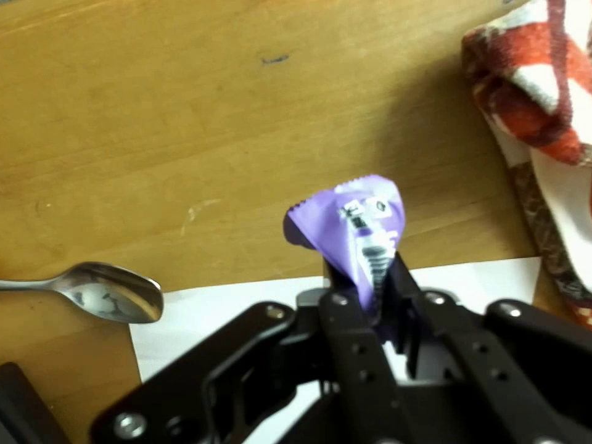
The estimated depth of pixel (13, 86) from the camera is 23 cm.
In camera coordinates, pixel (286, 105) has a depth of 25 cm.
The estimated depth of pixel (58, 218) from the camera is 26 cm.
Between pixel (312, 51) and pixel (589, 332), the lens is nearest to pixel (589, 332).
In camera coordinates, pixel (232, 356) has a depth of 10 cm.
Measured from the camera, pixel (349, 349) is 10 cm away.
The estimated distance from pixel (349, 349) to pixel (589, 332) is 6 cm.
